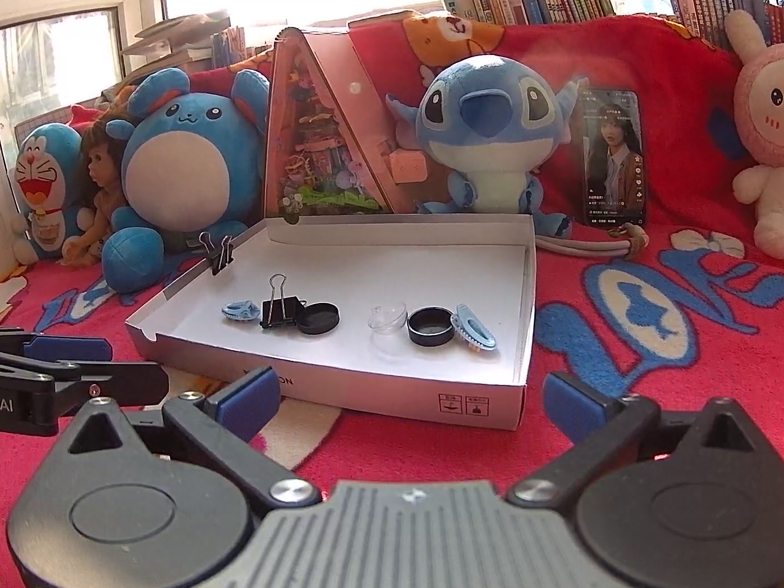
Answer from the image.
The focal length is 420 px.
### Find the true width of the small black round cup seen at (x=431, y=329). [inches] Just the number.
1.2

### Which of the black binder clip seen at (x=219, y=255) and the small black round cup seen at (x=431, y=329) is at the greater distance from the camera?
black binder clip

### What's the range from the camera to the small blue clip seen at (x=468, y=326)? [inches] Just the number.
11.0

